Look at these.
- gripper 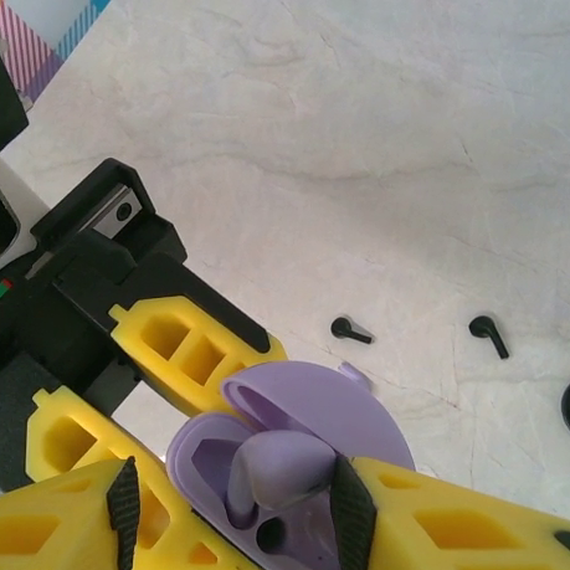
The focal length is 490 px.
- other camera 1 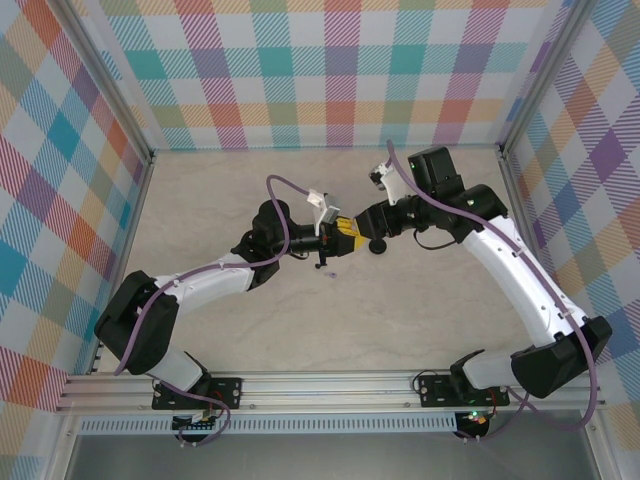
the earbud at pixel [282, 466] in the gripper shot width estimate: 0.6 inches
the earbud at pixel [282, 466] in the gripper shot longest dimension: 0.9 inches
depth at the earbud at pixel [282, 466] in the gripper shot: 3.5 inches
